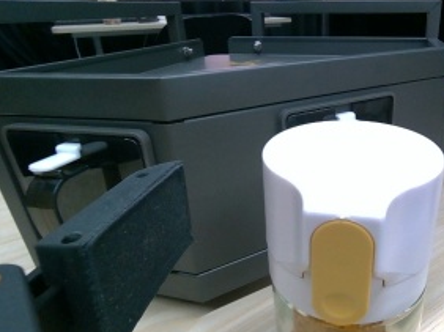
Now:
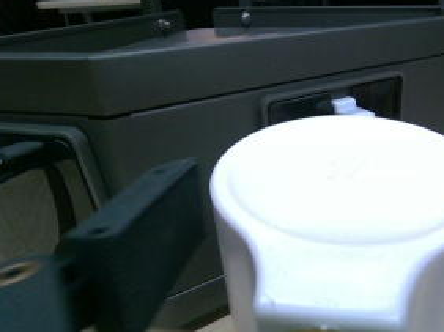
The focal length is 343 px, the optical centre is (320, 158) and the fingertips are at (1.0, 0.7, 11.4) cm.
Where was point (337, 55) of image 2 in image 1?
[340, 79]
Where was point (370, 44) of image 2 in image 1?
[367, 70]
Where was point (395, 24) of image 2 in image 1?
[388, 54]
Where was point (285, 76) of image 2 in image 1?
[300, 94]
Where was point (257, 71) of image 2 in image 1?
[279, 89]
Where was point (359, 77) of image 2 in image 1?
[358, 96]
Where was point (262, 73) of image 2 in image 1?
[282, 90]
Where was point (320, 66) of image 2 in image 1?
[327, 87]
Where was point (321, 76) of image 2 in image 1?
[327, 95]
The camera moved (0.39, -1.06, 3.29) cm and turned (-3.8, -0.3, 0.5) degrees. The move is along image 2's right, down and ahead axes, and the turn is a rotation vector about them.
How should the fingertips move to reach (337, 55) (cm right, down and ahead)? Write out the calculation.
Same point in image 1: (340, 79)
Lens distortion: small
With the camera's turn undone = (340, 79) rotated by (3.8, 0.3, -0.5) degrees = (341, 54)
Disparity in x = 341 - 337 = 4 px, too small to triangulate
Depth ≈ 13.7 cm
Right of the camera = (x - centre x) * depth / focal length = (337 - 320) * 13.7 / 343 = 0.7 cm
Down from the camera = (y - centre y) * depth / focal length = (55 - 158) * 13.7 / 343 = -4.1 cm
From the fingertips = (right, down, depth) - fingertips = (0.7, -4.1, 13.7) - (1.0, 0.7, 11.4) = (-0.3, -4.8, 2.3) cm
Between the fingers? no
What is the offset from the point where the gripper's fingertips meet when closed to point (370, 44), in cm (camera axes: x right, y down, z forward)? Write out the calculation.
Same point in image 1: (367, 70)
Lens distortion: small
With the camera's turn undone = (367, 70) rotated by (3.8, 0.3, -0.5) degrees = (369, 45)
Disparity in x = 369 - 370 = -1 px, too small to triangulate
Depth ≈ 14.4 cm
Right of the camera = (x - centre x) * depth / focal length = (370 - 320) * 14.4 / 343 = 2.1 cm
Down from the camera = (y - centre y) * depth / focal length = (44 - 158) * 14.4 / 343 = -4.8 cm
From the fingertips = (right, down, depth) - fingertips = (2.1, -4.8, 14.4) - (1.0, 0.7, 11.4) = (1.1, -5.5, 3.0) cm
Between the fingers? no
